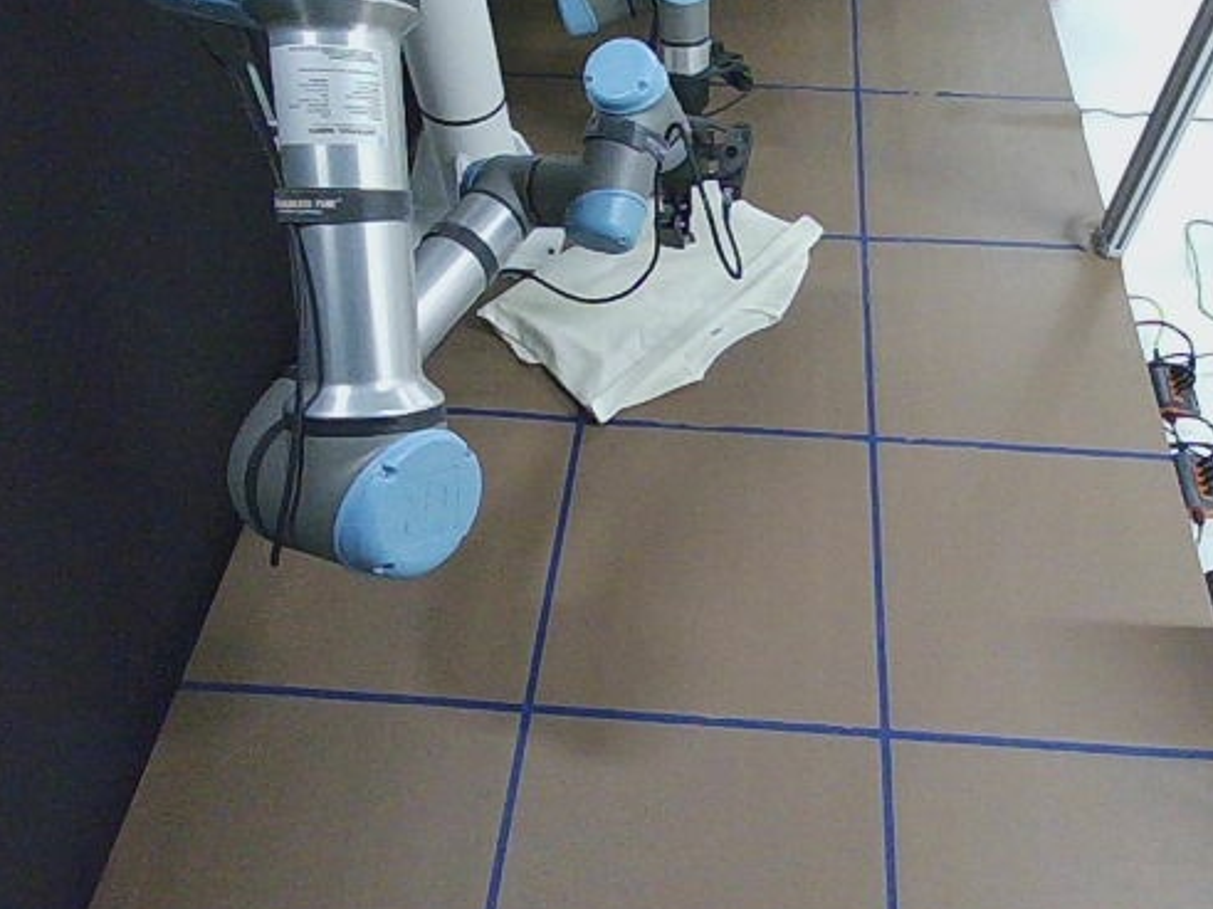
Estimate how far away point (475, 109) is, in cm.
126.6
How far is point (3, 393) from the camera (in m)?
0.804
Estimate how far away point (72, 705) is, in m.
0.928
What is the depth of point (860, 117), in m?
1.641
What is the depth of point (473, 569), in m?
1.116
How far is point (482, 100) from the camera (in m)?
1.260
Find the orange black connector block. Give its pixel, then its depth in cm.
(1174, 384), 137.4 cm
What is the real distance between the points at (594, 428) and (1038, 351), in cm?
65.2
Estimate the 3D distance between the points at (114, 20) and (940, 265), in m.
1.094
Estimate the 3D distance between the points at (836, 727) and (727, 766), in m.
0.128
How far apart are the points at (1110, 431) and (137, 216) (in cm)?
120.5
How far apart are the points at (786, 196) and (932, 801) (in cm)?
97.4
